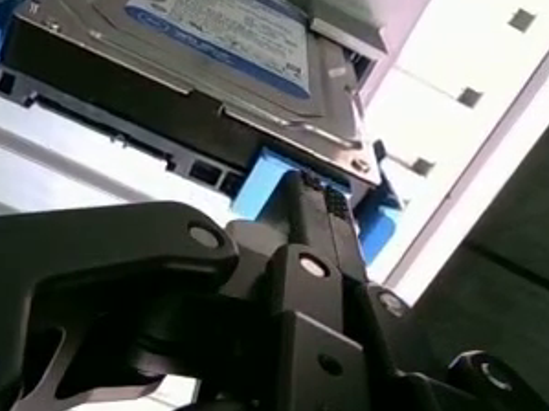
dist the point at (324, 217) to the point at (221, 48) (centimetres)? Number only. 8.8
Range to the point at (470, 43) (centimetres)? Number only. 33.3
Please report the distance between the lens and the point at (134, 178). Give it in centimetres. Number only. 36.4
